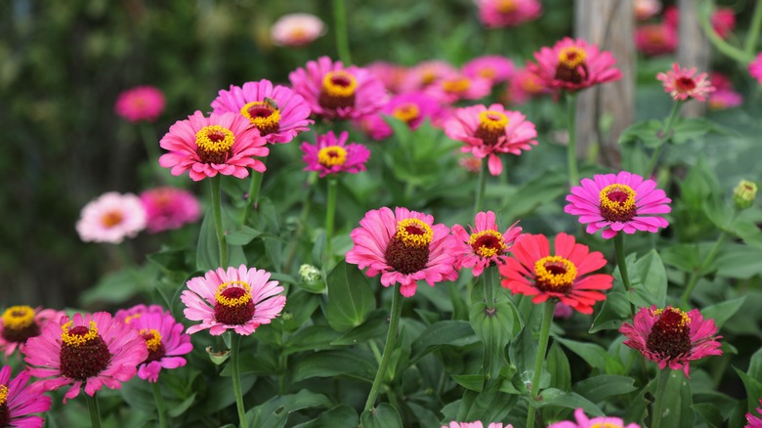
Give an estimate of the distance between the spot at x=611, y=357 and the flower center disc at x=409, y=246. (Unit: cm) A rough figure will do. 16 centimetres
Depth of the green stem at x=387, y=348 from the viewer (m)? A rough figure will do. 0.62 metres
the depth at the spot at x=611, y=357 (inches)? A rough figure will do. 27 inches
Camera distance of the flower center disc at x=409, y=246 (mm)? 598 millimetres
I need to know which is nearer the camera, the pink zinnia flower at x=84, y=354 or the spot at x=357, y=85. the pink zinnia flower at x=84, y=354
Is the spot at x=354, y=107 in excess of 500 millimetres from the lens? yes
